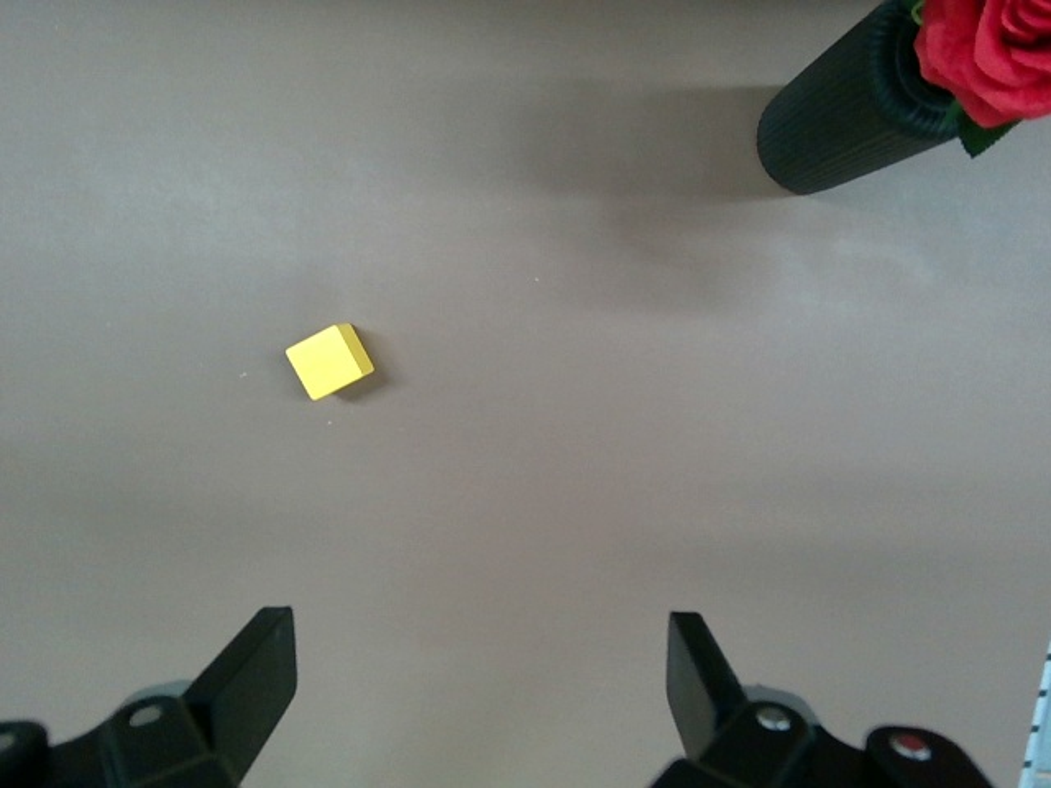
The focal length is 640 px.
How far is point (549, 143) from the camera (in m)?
0.558
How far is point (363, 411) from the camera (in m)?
0.590
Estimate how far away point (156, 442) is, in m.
0.593
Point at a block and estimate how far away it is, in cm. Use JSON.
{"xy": [330, 360], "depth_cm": 53.5}
